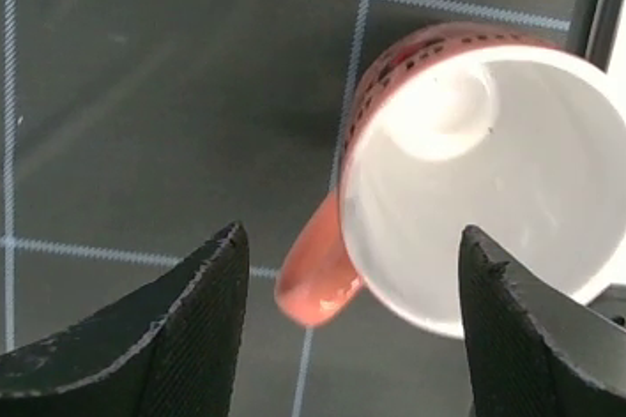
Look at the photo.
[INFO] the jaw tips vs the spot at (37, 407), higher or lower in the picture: higher
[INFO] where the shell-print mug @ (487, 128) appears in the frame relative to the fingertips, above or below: above
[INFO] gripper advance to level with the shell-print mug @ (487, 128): 3 in
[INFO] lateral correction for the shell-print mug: right
